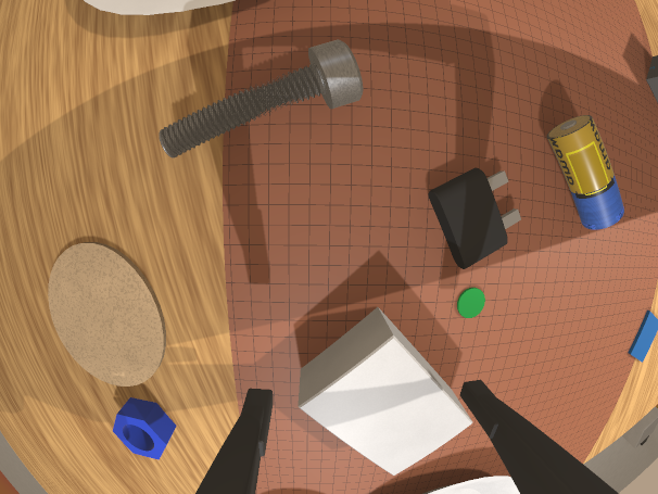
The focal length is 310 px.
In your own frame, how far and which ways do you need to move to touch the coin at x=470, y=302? Right: 2.5 inches, up: 1.0 inches, forward: 1.7 inches.
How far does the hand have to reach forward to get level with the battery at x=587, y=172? Approx. 0.6 inches.
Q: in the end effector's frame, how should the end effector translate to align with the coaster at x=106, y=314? Left: 5.9 inches, up: 0.6 inches.
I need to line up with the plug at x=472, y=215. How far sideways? Right: 2.1 inches.
